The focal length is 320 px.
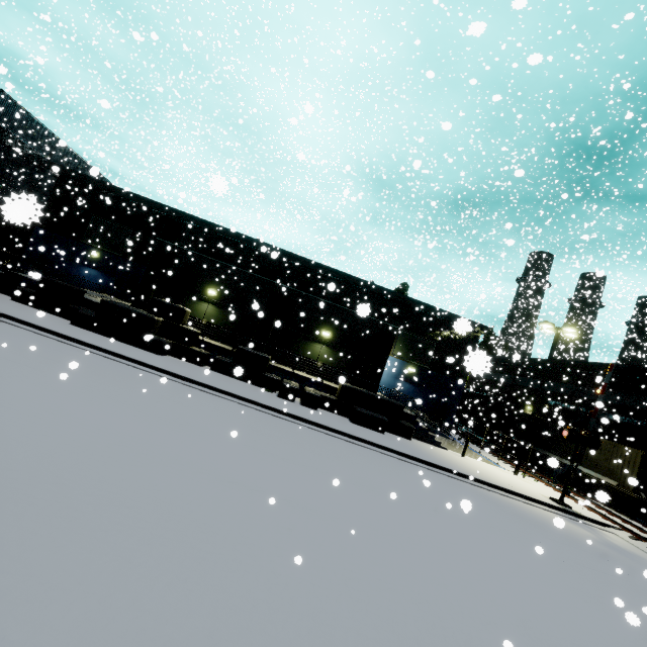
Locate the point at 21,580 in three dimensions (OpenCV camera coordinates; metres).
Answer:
(-3.27, 2.79, 3.51)

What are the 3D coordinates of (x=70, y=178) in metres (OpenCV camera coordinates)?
(-22.27, -12.76, 28.45)

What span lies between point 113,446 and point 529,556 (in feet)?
36.9

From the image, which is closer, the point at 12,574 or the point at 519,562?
the point at 12,574

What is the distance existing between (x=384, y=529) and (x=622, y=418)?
92.4 ft

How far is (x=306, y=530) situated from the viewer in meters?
6.44

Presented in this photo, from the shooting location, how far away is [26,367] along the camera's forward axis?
967cm

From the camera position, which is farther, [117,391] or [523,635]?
[117,391]

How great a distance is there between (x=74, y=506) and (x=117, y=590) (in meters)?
1.74

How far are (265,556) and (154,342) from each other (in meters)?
14.8

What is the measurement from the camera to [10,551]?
380cm

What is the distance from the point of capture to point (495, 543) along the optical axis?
9.20 m

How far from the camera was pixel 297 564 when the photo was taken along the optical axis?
17.5 ft

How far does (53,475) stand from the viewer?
5371 millimetres

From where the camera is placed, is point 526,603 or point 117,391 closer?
point 526,603

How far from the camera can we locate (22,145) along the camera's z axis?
3145cm

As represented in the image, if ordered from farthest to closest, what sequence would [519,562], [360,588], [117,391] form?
[117,391], [519,562], [360,588]

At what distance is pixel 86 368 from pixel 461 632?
12.9 metres

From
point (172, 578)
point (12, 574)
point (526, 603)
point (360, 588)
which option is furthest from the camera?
point (526, 603)

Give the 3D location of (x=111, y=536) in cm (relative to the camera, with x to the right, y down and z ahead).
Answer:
(-297, 299, 454)

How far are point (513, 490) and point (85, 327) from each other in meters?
23.1

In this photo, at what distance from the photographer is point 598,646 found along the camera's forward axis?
240 inches

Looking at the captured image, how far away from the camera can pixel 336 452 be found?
12383 mm
